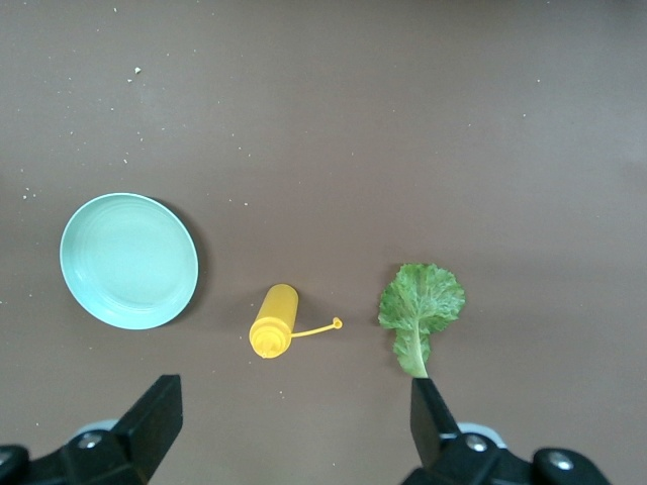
**Would the spot at pixel (385,314) be farther from the viewpoint than the spot at pixel (421,380)? True or false?**
True.

**How far off is the spot at pixel (52,422) from whoever took this picture? (Unit: millimetres) Digits only.**
630

**Range to the spot at pixel (485,234)? (Unit: millimetres) Digits only.**
549

**What's the length of the vector from the spot at pixel (59,181) to the spot at pixel (385,314)? (Unit: millimetres) Digits only.**
507

**Let me know whether the spot at pixel (59,181) is farther from the camera than 390 mm. True or false?**
True.

**Need depth of the spot at pixel (220,183) from the camera. (Unit: millimetres) Digits only.**
548

**Are the camera and the spot at pixel (329,384) separated by more than 400 mm? True or false?**
True.

